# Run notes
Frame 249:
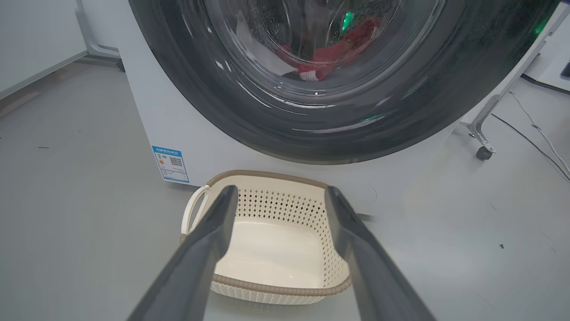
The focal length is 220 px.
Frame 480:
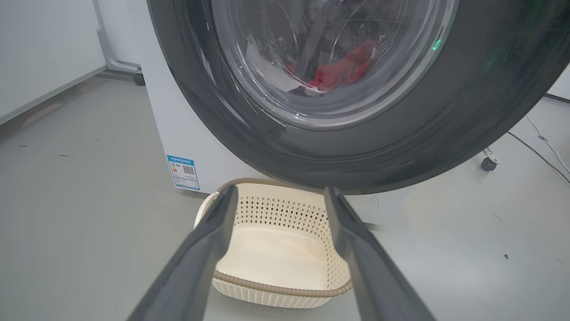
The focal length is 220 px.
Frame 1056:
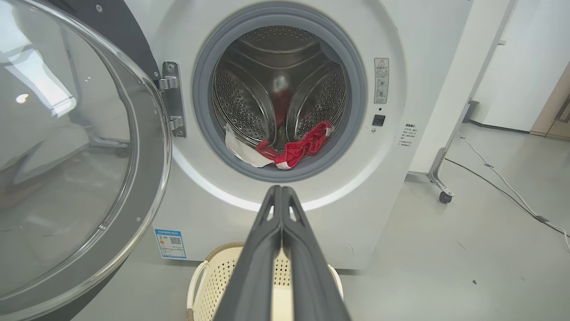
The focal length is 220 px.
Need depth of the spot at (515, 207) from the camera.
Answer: approximately 105.1 cm
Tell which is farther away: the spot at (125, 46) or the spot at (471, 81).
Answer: the spot at (471, 81)
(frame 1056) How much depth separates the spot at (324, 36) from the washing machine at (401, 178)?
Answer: approximately 11.1 cm
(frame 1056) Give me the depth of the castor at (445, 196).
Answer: approximately 97.6 cm
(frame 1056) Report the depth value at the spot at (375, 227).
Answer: approximately 51.0 cm
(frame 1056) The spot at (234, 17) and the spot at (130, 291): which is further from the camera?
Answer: the spot at (130, 291)
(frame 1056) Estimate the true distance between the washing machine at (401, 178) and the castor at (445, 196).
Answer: approximately 73.3 cm
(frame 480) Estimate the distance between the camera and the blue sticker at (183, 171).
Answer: approximately 50.3 cm
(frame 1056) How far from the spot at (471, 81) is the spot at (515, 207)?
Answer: approximately 70.5 cm
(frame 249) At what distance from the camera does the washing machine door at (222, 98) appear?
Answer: approximately 31.7 cm
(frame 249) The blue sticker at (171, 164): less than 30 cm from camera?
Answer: no
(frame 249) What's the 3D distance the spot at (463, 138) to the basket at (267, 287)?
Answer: approximately 112.6 cm
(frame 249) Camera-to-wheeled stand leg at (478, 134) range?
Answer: approximately 89.0 cm
